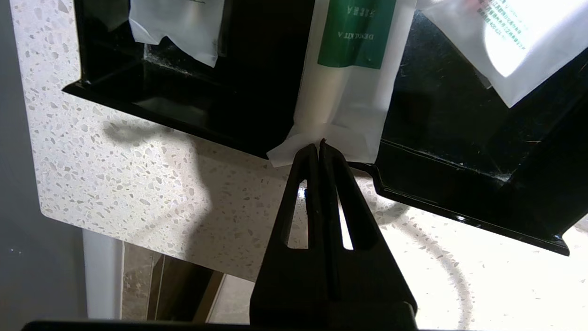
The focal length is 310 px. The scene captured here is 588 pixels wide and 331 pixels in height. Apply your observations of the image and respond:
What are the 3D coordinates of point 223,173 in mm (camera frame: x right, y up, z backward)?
(-43, -5, -185)

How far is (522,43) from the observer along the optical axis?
0.11 m

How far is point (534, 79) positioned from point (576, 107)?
33 millimetres

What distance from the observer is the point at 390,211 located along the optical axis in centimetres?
18.5

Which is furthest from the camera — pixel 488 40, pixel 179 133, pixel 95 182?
pixel 95 182

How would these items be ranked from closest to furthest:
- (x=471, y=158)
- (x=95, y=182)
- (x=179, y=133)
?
(x=471, y=158) < (x=179, y=133) < (x=95, y=182)

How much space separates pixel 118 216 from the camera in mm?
211

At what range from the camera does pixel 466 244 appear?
19.0cm

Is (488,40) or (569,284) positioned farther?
(569,284)

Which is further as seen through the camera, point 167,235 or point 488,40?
point 167,235

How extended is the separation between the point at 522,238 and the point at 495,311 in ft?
0.43

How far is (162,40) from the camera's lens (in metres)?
0.14

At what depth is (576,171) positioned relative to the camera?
0.411ft

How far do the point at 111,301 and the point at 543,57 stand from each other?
31.12 inches

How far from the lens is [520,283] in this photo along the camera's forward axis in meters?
0.20

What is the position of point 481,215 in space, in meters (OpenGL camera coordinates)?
(0.076, -0.021, -0.124)

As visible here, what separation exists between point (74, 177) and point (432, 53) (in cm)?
22.1

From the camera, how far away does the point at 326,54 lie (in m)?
0.12

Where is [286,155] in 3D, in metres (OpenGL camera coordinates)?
(-0.003, 0.004, -0.124)

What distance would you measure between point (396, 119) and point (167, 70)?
0.11 m

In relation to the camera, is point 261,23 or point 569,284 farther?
point 569,284

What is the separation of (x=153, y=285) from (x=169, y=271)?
91mm

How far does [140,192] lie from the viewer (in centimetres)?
19.9
